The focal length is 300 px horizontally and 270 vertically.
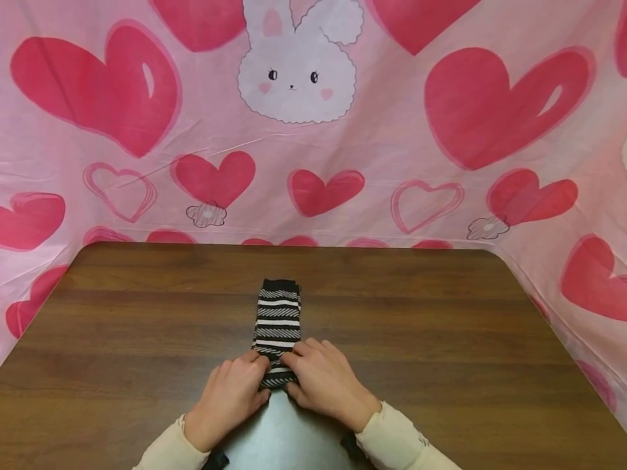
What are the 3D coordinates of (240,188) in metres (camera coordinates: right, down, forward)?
(-0.147, -0.105, 0.595)

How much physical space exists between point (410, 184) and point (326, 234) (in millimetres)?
214

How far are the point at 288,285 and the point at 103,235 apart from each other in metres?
0.46

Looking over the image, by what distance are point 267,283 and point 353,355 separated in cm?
22.1

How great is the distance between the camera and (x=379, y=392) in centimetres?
51.3

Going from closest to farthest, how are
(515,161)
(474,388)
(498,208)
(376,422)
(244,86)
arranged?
(376,422) < (244,86) < (474,388) < (515,161) < (498,208)

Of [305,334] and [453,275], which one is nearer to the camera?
[305,334]

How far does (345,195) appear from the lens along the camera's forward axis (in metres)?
0.63

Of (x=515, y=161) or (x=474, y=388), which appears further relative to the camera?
(x=515, y=161)

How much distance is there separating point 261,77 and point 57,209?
450 mm

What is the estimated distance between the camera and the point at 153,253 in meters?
0.68

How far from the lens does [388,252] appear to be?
0.76 m

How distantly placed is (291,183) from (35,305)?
0.58m

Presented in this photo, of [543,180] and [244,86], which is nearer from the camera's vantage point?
[244,86]

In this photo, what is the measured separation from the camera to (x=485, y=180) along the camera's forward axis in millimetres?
633

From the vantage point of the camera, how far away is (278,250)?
2.414ft

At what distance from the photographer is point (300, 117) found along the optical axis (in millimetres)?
493

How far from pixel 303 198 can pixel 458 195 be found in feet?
1.05

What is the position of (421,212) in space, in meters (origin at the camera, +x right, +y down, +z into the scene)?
(0.232, -0.054, 0.689)

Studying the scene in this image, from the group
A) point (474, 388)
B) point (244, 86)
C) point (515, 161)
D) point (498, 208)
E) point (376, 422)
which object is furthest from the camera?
point (498, 208)

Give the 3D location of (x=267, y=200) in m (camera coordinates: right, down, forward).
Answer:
(-0.096, -0.080, 0.620)

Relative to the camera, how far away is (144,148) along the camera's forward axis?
505mm

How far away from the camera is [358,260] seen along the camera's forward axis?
0.72 meters
